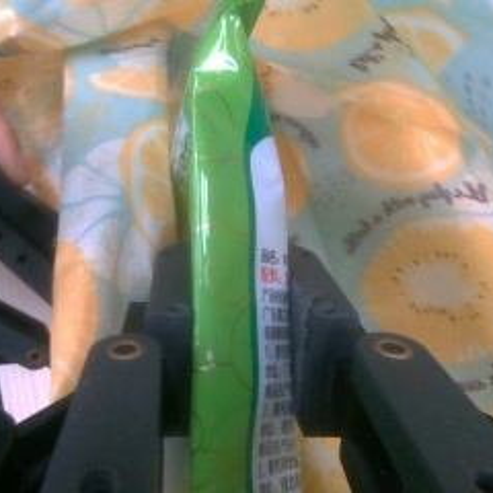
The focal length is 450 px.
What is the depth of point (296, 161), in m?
0.18
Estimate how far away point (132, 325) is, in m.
0.08
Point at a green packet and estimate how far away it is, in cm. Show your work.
Location: (229, 183)
Endpoints: (192, 251), (286, 245)
Apparent size = √((286 - 192)² + (251 - 245)²) = 94 px
Actual size ≈ 1.8 cm
Depth = focal length × actual size / apparent size = 450 × 1.8 / 94 = 8.6 cm
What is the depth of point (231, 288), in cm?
7.8
